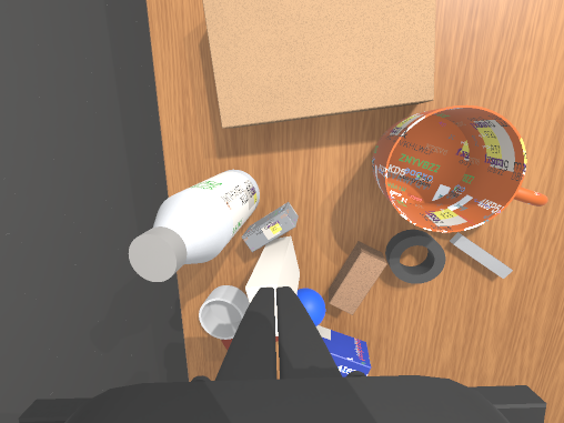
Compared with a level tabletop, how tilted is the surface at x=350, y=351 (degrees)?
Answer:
90°
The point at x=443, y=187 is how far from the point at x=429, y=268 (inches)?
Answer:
3.2 inches
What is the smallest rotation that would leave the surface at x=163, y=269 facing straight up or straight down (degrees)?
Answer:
0°
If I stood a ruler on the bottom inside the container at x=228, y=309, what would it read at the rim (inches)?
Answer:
1.0 inches
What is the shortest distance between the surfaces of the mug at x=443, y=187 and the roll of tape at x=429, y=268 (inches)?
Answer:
1.0 inches
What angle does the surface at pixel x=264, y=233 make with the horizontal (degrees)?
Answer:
0°
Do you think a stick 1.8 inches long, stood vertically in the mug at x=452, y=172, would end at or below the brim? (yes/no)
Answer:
yes
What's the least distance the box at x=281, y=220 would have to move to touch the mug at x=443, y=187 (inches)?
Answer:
3.4 inches
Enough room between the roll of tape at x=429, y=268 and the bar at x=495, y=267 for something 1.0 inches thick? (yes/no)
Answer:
no
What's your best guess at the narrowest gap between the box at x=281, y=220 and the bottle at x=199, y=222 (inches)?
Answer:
0.4 inches
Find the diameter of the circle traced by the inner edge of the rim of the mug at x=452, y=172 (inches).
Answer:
3.5 inches
